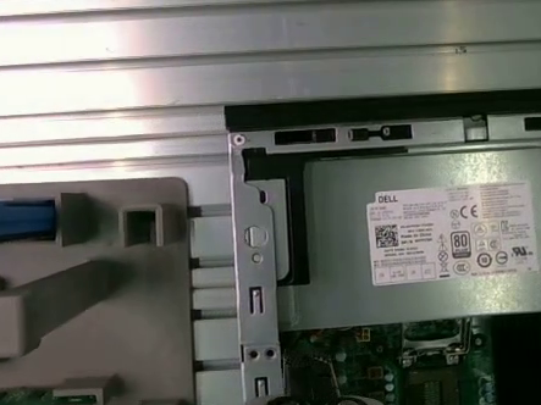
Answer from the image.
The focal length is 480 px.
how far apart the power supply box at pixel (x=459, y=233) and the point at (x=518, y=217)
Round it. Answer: about 3 centimetres
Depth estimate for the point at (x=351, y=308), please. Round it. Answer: about 22 centimetres
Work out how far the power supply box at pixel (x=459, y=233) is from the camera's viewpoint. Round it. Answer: about 22 centimetres
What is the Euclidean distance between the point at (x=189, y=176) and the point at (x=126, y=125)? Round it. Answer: about 6 centimetres
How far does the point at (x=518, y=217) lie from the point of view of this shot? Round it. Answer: about 22 centimetres
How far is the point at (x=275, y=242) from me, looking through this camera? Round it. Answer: about 21 centimetres
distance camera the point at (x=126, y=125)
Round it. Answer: about 38 centimetres
